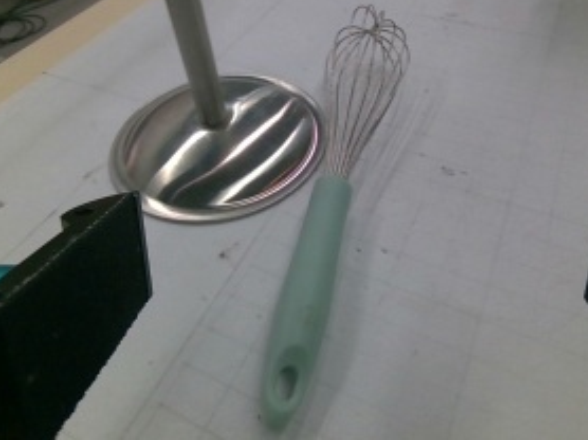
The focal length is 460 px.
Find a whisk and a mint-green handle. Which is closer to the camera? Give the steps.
Whisk: at (366, 64), depth ~ 37.3 cm
Mint-green handle: at (307, 288), depth ~ 21.5 cm
Compare the depths: 21.5 < 37.3
Closer to the camera: mint-green handle
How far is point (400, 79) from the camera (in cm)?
35.7
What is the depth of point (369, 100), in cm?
34.2
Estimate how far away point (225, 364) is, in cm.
21.4
